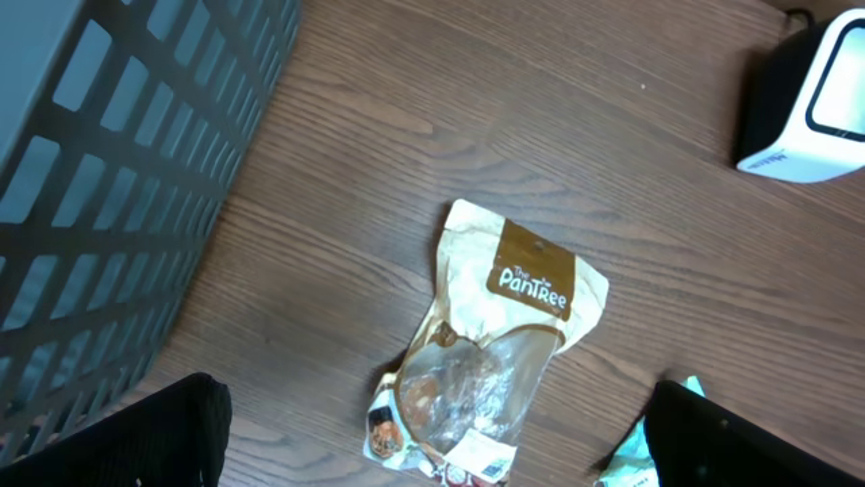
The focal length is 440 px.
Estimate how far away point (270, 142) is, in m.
0.361
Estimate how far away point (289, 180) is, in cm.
36.2
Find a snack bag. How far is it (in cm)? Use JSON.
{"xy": [521, 292], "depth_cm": 33.1}
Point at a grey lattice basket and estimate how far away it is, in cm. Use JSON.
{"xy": [139, 81], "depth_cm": 16.4}
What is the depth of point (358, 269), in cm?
36.7
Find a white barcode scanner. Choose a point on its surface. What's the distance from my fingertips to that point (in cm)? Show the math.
Where the fingertips would meet: at (429, 400), depth ≈ 9.5 cm
White barcode scanner: at (803, 129), depth ≈ 35.2 cm
Forward = object depth − fingertip depth = 35.2 − 9.5 = 25.7 cm
Right of the fingertips ≈ 30.1 cm
Down from the fingertips ≈ -12.8 cm
Straight-line distance = √(forward² + right² + down²) = √(25.7² + 30.1² + (-12.8)²) = 41.6 cm
